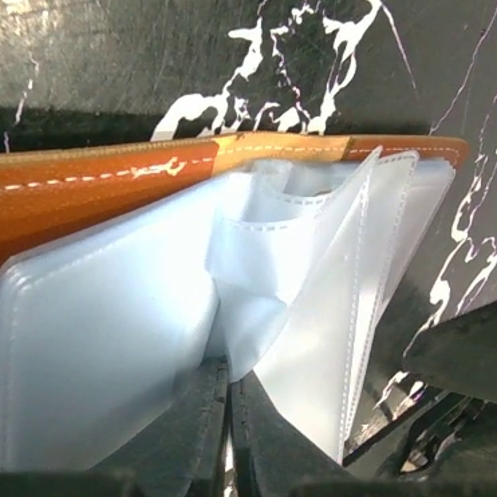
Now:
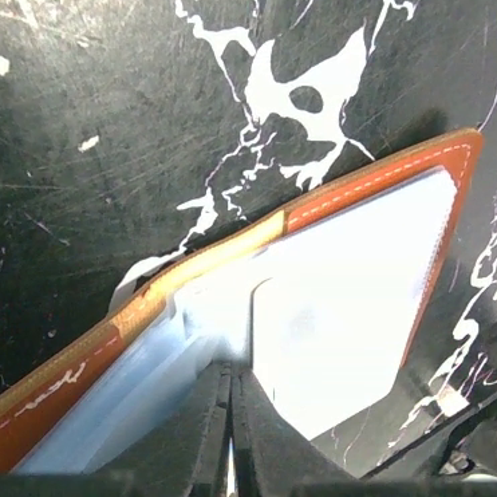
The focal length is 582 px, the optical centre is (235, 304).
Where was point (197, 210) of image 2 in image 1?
[245, 45]
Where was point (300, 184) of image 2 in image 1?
[336, 48]
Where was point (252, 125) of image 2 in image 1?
out of view
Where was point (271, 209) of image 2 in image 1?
[314, 72]
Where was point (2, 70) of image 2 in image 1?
out of view
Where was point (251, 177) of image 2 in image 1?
[297, 19]
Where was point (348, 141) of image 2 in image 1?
[382, 7]
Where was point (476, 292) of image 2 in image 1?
[453, 247]
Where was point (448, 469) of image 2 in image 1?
[407, 466]
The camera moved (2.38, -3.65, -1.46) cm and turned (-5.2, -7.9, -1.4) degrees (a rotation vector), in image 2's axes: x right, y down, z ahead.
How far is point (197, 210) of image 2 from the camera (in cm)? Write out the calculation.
In image 1: (245, 45)
Lens distortion: small
With the camera's turn undone = (245, 45) rotated by (5.2, 7.9, 1.4) degrees = (336, -24)
Shift in y = -24 − 210 = -234 px
Pixels from centre = -24 − 304 = -328 px
Depth = (focal length × move down − pixels from centre × move ahead) ÷ shift = (582 × (-3.65) − (-328) × (-1.46)) ÷ (-234) = (-2124.3 − 478.88) ÷ (-234) = -2603.18 ÷ (-234) = 11.1 cm
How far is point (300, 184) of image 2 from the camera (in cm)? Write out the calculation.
In image 1: (336, 48)
Lens distortion: small
With the camera's turn undone = (336, 48) rotated by (5.2, 7.9, 1.4) degrees = (436, -25)
Shift in y = -25 − 184 = -209 px
Pixels from centre = -25 − 304 = -329 px
Depth = (focal length × move down − pixels from centre × move ahead) ÷ shift = (582 × (-3.65) − (-329) × (-1.46)) ÷ (-209) = (-2124.3 − 480.34) ÷ (-209) = -2604.64 ÷ (-209) = 12.5 cm
